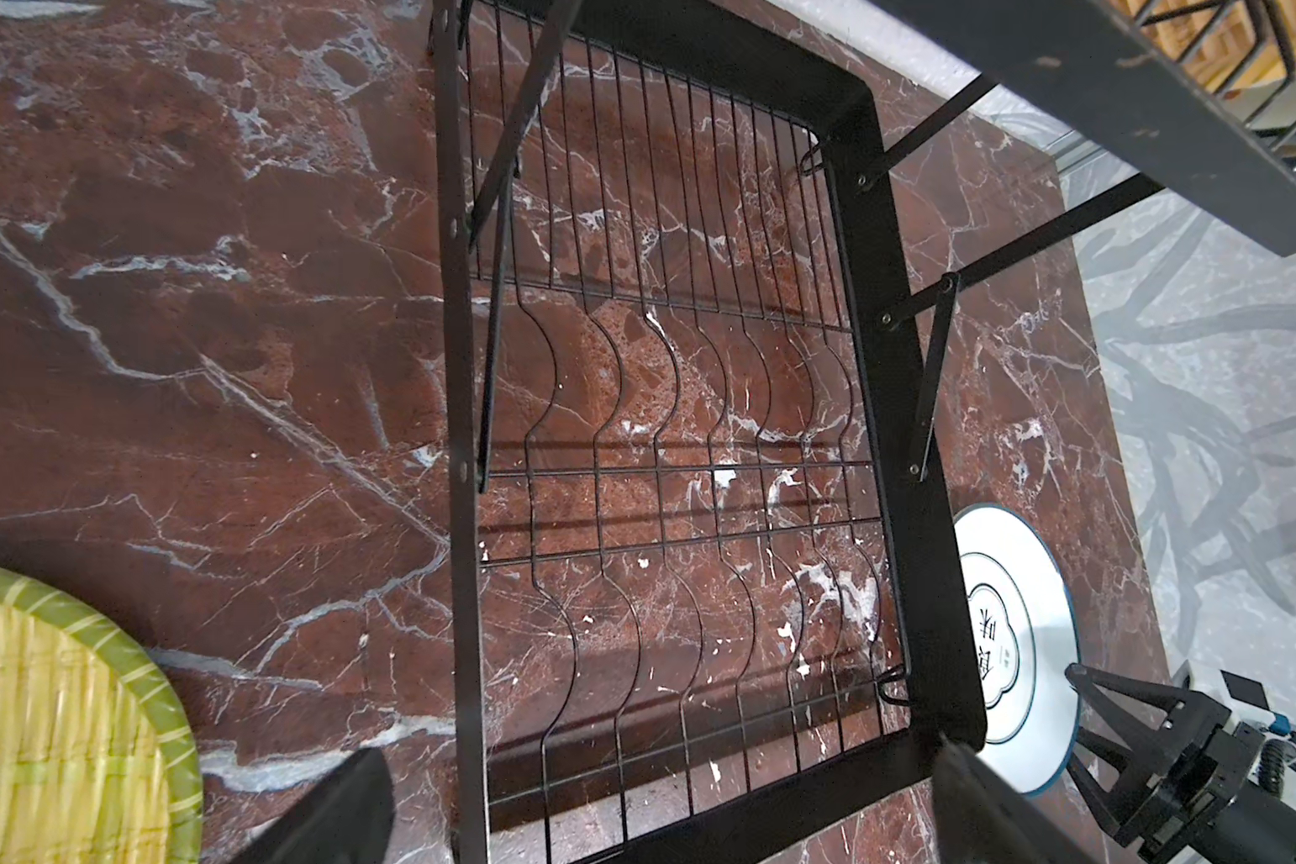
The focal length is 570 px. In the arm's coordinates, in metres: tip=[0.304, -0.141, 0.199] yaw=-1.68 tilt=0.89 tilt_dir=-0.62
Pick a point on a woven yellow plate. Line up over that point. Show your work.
Woven yellow plate: pixel (29, 773)
Going straight down, the gripper lands at: (475, 699)
Gap right in the image ~ -0.126 m
Gap up in the image ~ -0.019 m
Image right, in the arm's axes = (cos(yaw), sin(yaw)) = (cos(-1.68), sin(-1.68)) = (-0.109, -0.994)
Image up, in the arm's axes = (-sin(yaw), cos(yaw)) = (0.994, -0.109)
Move = gap right * image right + gap up * image up = -0.126 * (-0.109, -0.994) + (-0.019) * (0.994, -0.109) = (-0.005, 0.127) m
Target = tip + move = (0.304, -0.141) + (-0.005, 0.127) = (0.299, -0.014) m
Distance to move = sqrt((-0.005)**2 + 0.127**2) = 0.127 m
Already lined up (within 0.02 m)? 0.127 >= 0.02, so no
